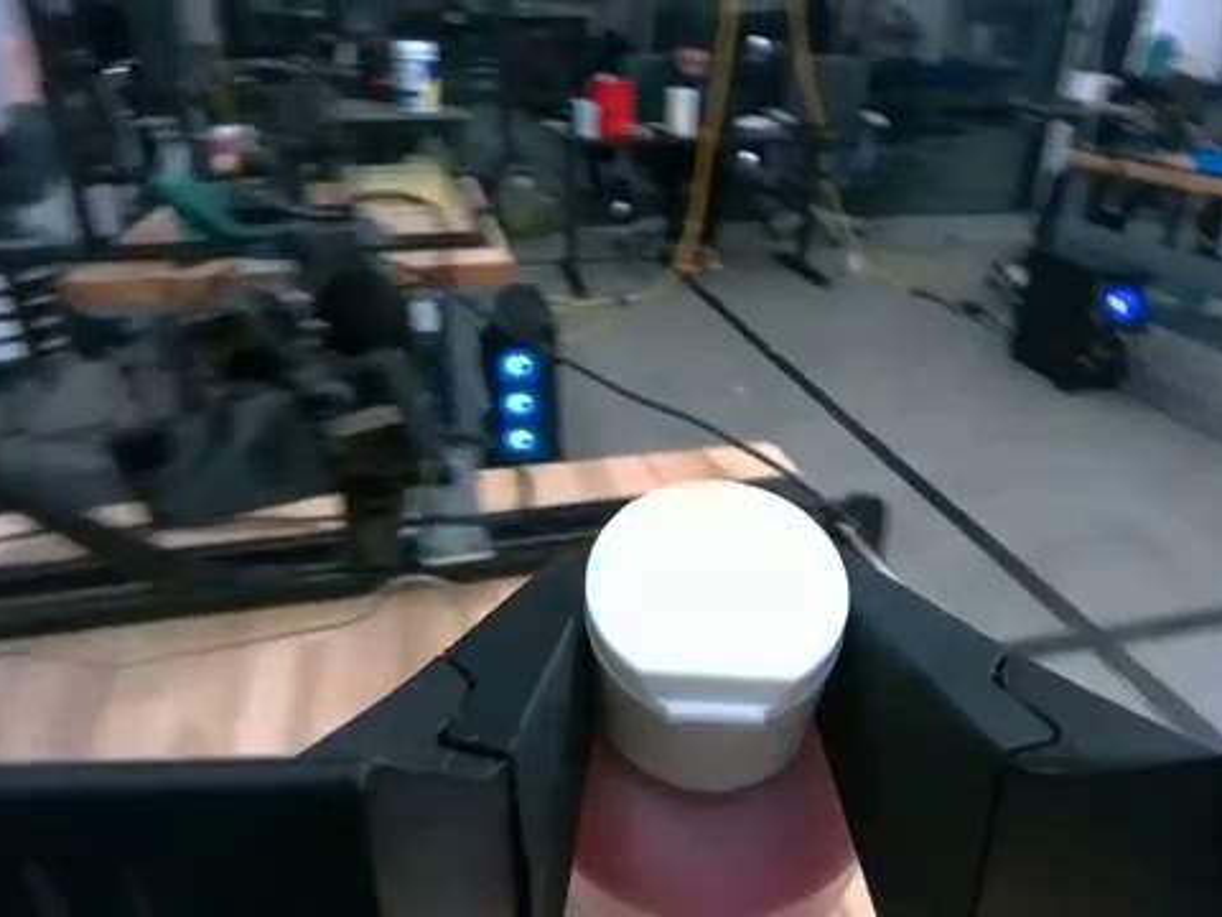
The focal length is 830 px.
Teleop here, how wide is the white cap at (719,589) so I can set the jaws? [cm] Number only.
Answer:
2.7
